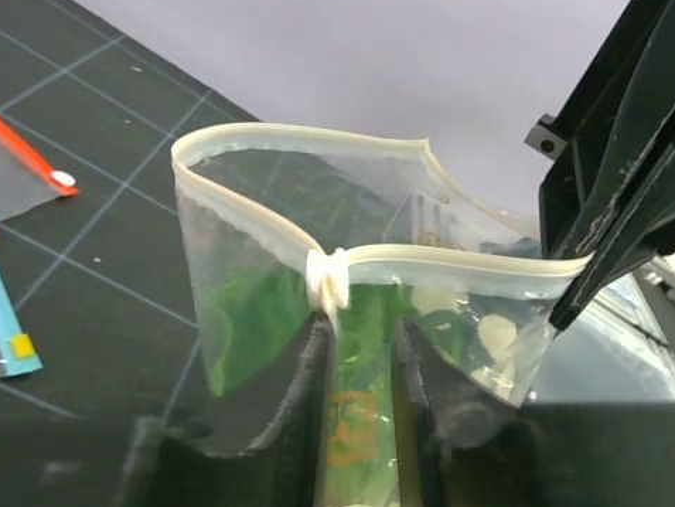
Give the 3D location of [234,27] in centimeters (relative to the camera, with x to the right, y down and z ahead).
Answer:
(-12.4, -27.3, 68.0)

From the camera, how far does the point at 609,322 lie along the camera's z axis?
2.917 feet

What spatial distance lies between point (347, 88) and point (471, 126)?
0.169 meters

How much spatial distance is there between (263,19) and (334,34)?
0.086m

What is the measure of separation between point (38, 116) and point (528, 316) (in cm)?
44.8

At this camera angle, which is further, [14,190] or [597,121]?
[14,190]

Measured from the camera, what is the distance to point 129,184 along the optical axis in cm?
47.6

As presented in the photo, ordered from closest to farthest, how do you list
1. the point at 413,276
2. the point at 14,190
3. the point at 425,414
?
the point at 425,414 < the point at 413,276 < the point at 14,190

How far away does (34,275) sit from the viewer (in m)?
0.368

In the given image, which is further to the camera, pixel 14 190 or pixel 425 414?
pixel 14 190

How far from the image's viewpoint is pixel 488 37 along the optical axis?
0.651 meters

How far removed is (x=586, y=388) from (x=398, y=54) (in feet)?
1.575

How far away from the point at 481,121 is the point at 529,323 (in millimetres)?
585

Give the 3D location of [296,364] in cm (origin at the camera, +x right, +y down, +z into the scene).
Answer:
(-0.7, 2.0, 10.2)

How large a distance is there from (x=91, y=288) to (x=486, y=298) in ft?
0.997

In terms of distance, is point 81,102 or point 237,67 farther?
point 237,67

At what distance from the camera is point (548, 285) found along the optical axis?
164 mm

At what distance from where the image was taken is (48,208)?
1.350ft

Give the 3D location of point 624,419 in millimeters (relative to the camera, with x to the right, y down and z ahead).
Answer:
(18, 10, 33)

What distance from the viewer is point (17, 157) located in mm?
412

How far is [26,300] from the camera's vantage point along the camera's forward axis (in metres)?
0.352

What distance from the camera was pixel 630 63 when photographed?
18.4 centimetres

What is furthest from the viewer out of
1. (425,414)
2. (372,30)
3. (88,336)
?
(372,30)
